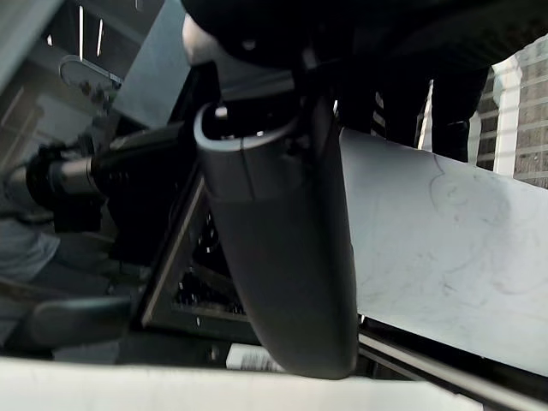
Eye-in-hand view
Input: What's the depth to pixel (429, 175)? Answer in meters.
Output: 0.085 m
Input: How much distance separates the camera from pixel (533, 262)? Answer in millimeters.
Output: 79 mm
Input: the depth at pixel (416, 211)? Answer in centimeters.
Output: 8.4 cm
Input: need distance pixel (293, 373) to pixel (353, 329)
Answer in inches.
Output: 1.0 in
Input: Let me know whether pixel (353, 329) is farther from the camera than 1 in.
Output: yep
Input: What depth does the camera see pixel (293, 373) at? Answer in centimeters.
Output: 7.8 cm
